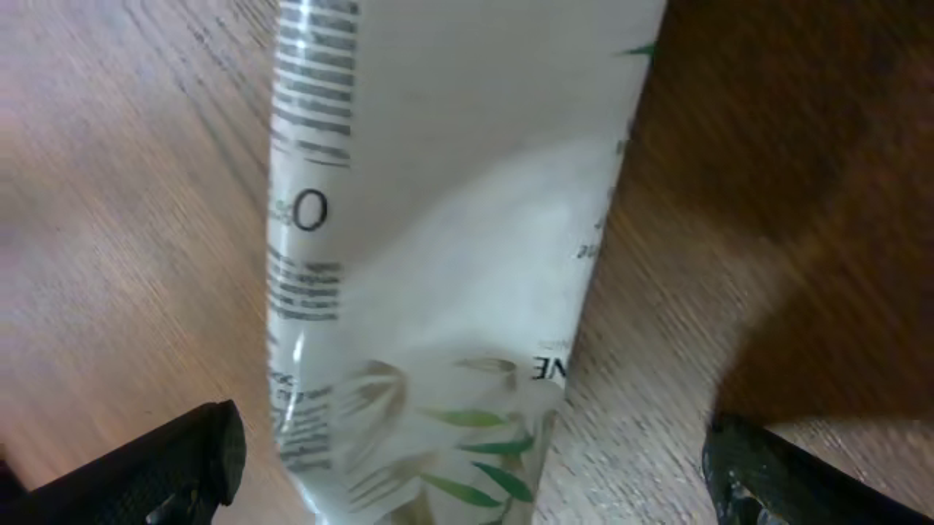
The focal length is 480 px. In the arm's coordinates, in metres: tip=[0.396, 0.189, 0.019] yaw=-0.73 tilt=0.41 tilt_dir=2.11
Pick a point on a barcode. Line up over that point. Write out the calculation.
Barcode: pixel (314, 76)
Spot straight below the gripper: (461, 434)
Error right in the picture: about -0.011 m
Error up in the picture: about 0.066 m
Picture right, in the arm's axes = (cos(yaw), sin(yaw)) = (cos(-0.73), sin(-0.73)) = (0.745, -0.667)
Picture up, in the arm's axes = (-sin(yaw), cos(yaw)) = (0.667, 0.745)
Move = error right * picture right + error up * picture up = -0.011 * (0.745, -0.667) + 0.066 * (0.667, 0.745) = (0.036, 0.057) m
Goal = tip + move = (0.396, 0.189) + (0.036, 0.057) = (0.432, 0.246) m
Length of the move = sqrt(0.036^2 + 0.057^2) = 0.067 m
Lined up to begin with (within 0.02 m)? 0.067 >= 0.02, so no
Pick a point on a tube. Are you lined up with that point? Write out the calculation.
Tube: pixel (440, 219)
Spot straight below the gripper: (461, 434)
Error right in the picture: about 0.000 m
Error up in the picture: about 0.046 m
Picture right, in the arm's axes = (cos(yaw), sin(yaw)) = (cos(-0.73), sin(-0.73)) = (0.745, -0.667)
Picture up, in the arm's axes = (-sin(yaw), cos(yaw)) = (0.667, 0.745)
Move = error right * picture right + error up * picture up = 0.000 * (0.745, -0.667) + 0.046 * (0.667, 0.745) = (0.031, 0.034) m
Goal = tip + move = (0.396, 0.189) + (0.031, 0.034) = (0.427, 0.223) m
Length of the move = sqrt(0.031^2 + 0.034^2) = 0.046 m
Lined up (within 0.02 m)? 0.046 >= 0.02, so no
